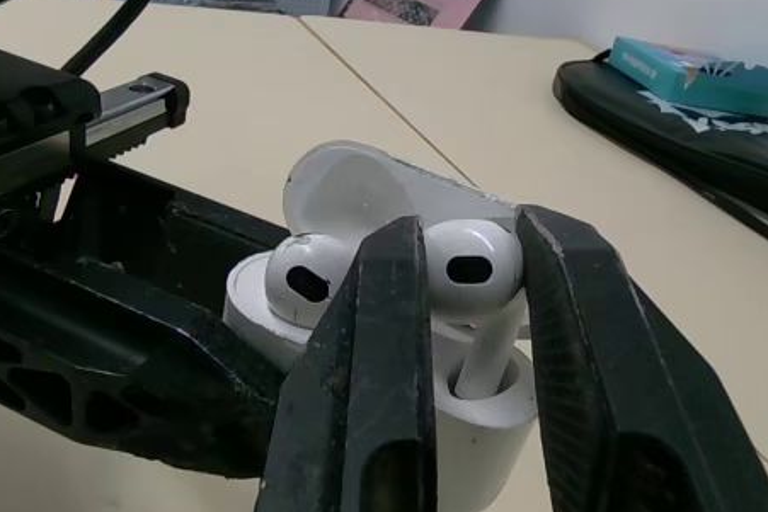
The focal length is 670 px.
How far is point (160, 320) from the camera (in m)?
0.097
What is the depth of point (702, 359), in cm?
6.6
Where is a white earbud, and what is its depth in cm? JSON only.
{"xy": [474, 259], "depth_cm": 9.2}
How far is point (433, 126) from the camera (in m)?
0.515
